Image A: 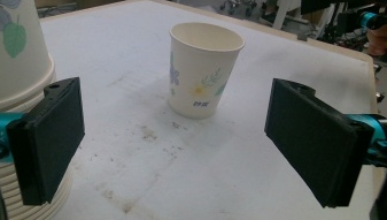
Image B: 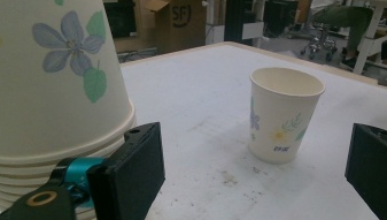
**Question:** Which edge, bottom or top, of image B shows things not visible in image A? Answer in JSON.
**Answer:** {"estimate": "top"}

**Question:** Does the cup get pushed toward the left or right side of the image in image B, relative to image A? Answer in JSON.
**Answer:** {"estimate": "right"}

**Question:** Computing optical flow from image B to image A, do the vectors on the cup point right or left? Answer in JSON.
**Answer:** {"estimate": "left"}

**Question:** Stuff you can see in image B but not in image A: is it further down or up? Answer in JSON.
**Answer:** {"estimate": "up"}

